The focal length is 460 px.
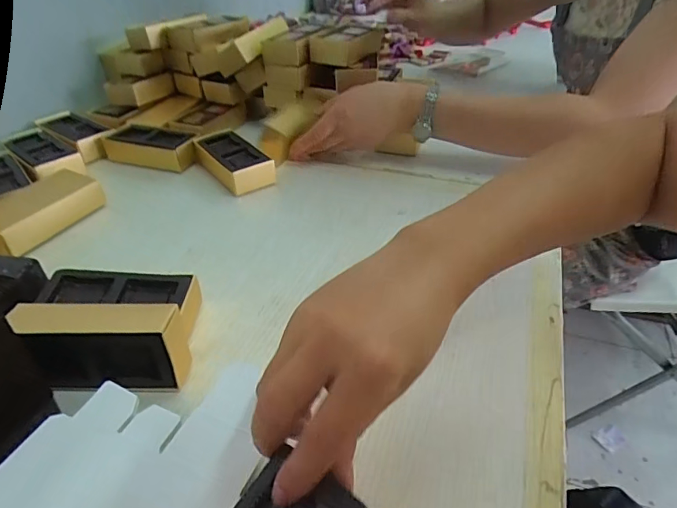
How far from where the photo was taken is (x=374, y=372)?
17.3 centimetres

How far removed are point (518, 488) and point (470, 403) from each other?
0.060 m

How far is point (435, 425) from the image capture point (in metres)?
0.301

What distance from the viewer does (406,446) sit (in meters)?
0.287

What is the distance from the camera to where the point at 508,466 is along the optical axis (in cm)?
28.1

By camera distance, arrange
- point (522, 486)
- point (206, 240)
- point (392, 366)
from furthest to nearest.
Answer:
point (206, 240) → point (522, 486) → point (392, 366)

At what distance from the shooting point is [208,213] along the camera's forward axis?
50.8cm

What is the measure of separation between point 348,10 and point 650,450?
1.408 metres

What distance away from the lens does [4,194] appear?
0.488m

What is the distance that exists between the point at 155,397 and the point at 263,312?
0.107m

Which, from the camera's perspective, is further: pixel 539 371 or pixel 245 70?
pixel 245 70

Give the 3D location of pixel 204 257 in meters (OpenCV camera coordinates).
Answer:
(-0.130, 0.004, 0.445)

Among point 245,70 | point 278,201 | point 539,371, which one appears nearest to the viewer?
point 539,371

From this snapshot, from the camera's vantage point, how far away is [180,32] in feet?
2.189

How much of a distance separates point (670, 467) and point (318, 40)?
1.132 meters

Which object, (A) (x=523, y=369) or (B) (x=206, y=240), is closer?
(A) (x=523, y=369)

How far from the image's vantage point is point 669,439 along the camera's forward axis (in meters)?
1.057

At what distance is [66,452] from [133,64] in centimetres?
61.3

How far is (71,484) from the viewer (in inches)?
9.57

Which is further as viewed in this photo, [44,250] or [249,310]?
[44,250]

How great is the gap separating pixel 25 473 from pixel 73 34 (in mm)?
656

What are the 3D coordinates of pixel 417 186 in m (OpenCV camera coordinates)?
(0.096, -0.082, 0.559)

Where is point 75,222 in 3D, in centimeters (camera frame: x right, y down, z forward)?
(-29.1, -3.5, 51.0)
